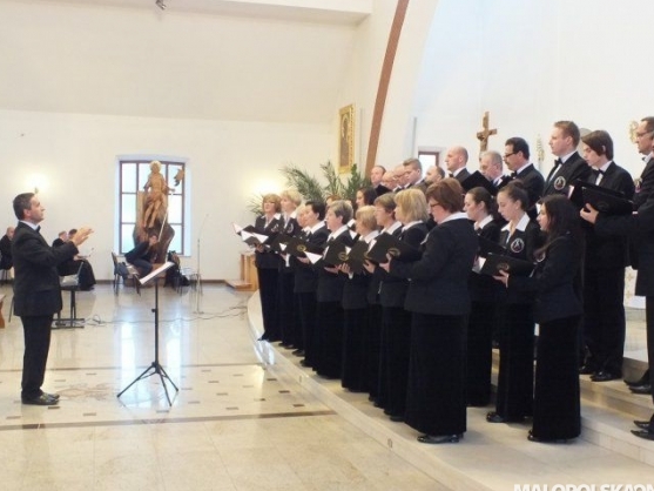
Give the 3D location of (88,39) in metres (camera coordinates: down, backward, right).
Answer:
(-3.75, -14.05, -4.34)

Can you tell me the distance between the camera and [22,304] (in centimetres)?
550

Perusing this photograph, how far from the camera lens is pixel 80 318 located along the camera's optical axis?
1016 cm

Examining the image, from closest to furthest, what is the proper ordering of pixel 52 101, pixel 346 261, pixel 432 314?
pixel 432 314 < pixel 346 261 < pixel 52 101

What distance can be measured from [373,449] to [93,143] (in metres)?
12.7

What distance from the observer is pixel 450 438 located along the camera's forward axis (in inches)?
171

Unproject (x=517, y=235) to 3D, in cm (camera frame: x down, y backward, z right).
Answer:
(-6, -450, 112)

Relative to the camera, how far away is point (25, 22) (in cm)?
1358

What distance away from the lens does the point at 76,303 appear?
40.0ft

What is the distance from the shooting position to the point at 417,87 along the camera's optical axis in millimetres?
12278

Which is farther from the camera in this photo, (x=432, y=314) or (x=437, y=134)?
(x=437, y=134)

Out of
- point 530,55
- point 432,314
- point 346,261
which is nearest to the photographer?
point 432,314

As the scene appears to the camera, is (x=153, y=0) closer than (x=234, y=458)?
No

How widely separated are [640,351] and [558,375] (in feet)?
4.65

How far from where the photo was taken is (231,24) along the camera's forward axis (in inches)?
560

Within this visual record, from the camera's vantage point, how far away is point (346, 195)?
1279 centimetres

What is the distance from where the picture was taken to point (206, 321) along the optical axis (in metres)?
10.5

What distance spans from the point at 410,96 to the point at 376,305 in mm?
7631

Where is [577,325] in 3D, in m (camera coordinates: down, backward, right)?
(0.44, -4.18, 1.37)

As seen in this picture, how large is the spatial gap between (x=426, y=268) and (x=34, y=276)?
3.01 meters

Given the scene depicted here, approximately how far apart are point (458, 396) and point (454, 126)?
11319 mm

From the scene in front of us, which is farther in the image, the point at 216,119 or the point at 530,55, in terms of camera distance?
the point at 216,119

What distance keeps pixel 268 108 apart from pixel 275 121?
0.52 meters
